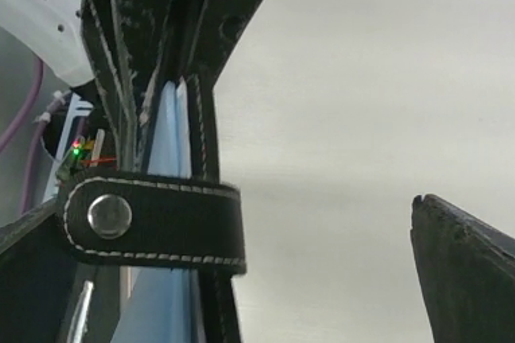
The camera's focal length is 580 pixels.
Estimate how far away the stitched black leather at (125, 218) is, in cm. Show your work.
True size ≈ 4.3 cm
Endpoints: (57, 213), (241, 228)
Size in the image = √((241 − 57)² + (228 − 213)²) = 185 px
Distance from the camera = focal length × true size ÷ size in the image = 580 × 4.3 ÷ 185 = 13.5 cm
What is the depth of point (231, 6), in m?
0.179
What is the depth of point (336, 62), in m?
0.619
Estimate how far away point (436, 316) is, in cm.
13.1
